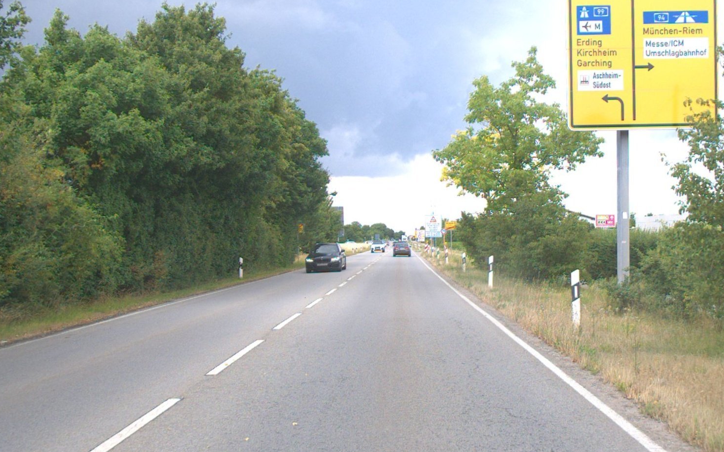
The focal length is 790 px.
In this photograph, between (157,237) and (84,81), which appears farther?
(157,237)

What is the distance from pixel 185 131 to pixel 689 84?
49.2 ft

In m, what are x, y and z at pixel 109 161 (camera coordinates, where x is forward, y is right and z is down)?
(20.84, -6.49, -1.59)

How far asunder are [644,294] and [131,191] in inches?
592

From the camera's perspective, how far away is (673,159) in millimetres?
10704

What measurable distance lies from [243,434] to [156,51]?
2211 centimetres

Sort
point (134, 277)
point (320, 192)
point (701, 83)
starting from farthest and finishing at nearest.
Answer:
point (320, 192) → point (134, 277) → point (701, 83)

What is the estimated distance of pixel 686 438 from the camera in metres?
5.94

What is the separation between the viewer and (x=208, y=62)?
87.4ft

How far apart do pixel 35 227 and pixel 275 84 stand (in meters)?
22.6

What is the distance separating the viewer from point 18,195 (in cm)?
1615

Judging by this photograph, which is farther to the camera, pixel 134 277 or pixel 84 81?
pixel 134 277

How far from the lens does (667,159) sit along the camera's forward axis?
10.8m

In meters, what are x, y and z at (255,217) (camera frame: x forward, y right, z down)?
(40.42, -5.37, -0.41)

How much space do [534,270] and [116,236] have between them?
40.6 feet

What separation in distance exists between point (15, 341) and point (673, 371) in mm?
11015

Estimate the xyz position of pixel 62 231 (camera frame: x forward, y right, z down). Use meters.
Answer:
(18.49, -6.81, 0.13)

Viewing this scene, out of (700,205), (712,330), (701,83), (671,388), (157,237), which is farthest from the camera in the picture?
(157,237)

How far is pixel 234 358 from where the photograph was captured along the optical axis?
1046 centimetres

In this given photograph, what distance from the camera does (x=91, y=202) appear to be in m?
20.6

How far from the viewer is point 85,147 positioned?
22690 mm

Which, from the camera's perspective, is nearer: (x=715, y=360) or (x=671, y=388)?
(x=671, y=388)

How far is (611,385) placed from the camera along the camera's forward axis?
807cm
